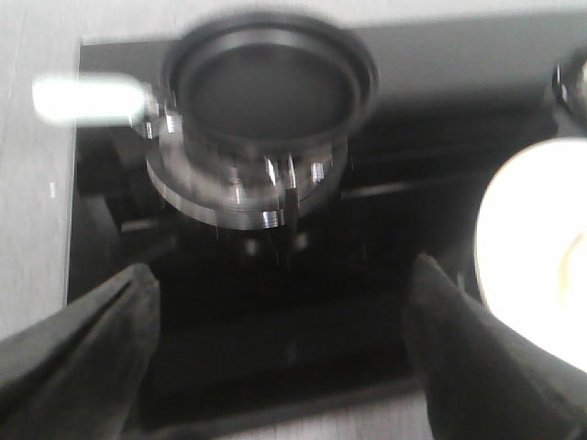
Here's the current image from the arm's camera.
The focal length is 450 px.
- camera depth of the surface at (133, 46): 0.481 m
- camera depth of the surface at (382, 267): 0.348 m
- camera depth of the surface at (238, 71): 0.369 m
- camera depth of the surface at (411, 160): 0.411 m
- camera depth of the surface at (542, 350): 0.074 m
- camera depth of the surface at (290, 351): 0.306 m
